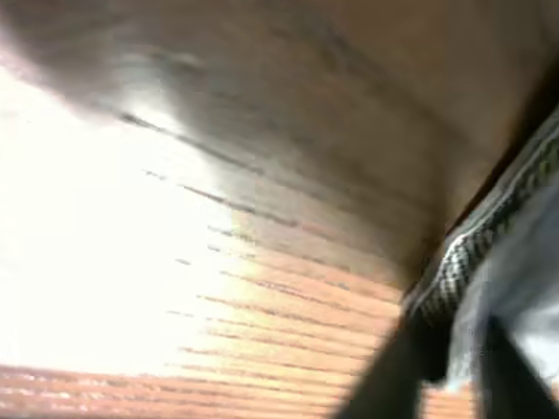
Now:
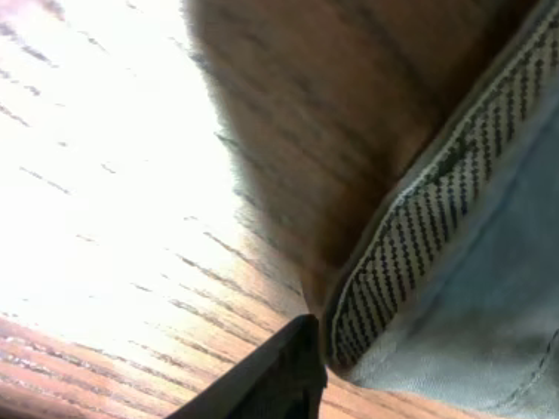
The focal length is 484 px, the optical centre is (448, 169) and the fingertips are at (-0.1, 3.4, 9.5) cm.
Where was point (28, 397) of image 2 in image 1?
[154, 417]
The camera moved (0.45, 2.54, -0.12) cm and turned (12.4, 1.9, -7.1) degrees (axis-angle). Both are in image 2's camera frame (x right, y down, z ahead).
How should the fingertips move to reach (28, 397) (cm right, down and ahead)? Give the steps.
In image 1: (154, 417)
Lens distortion: small
Without the rotation = (154, 417) rotated by (-12.4, -1.9, 7.1) degrees = (46, 527)
Disparity in y = 527 - 397 = 130 px
Pixels from centre = 527 - 169 = 358 px
Depth = (focal length * move down - pixels from centre * move ahead) / disparity = (484 * 2.54 - 358 * (-0.12)) / 130 = (1229.36 - (-42.96)) / 130 = 1272.32 / 130 = 9.8 cm
Right of the camera: about -8.6 cm
Down from the camera: about 4.7 cm
From the fingertips = (right, down, depth) - fingertips = (-8.6, 4.7, 9.8) - (-0.1, 3.4, 9.5) = (-8.5, 1.3, 0.3) cm
Would the fingertips close on that exact spot? no
